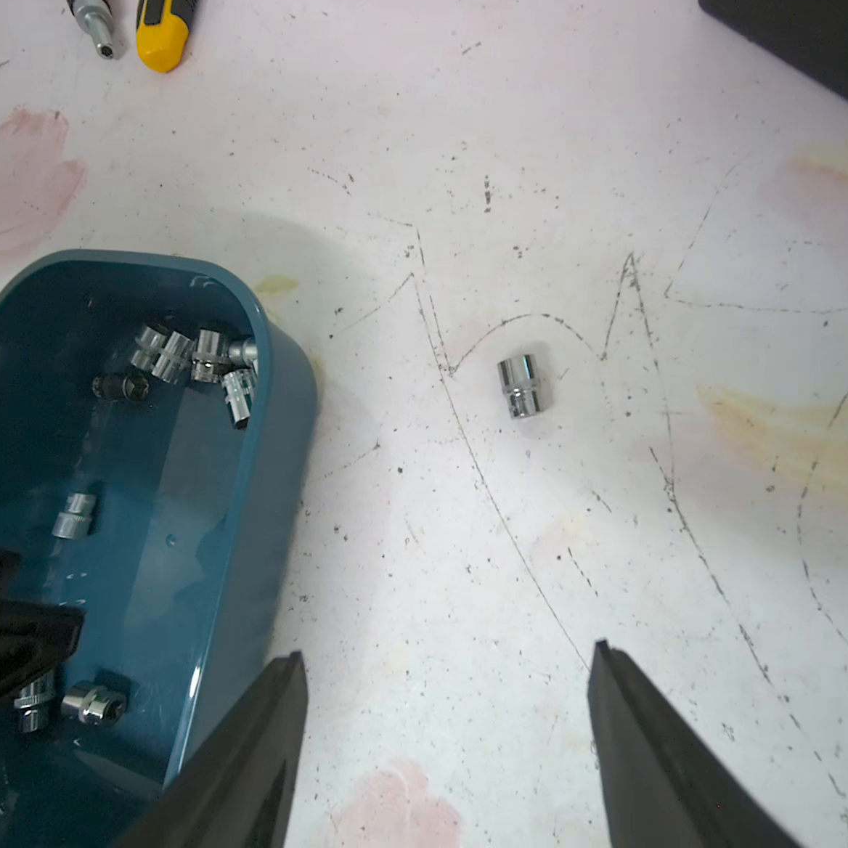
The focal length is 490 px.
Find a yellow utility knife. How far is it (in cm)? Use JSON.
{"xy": [166, 11], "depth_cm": 31.5}
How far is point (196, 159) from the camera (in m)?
0.311
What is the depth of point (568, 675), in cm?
20.8
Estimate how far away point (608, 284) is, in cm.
23.3
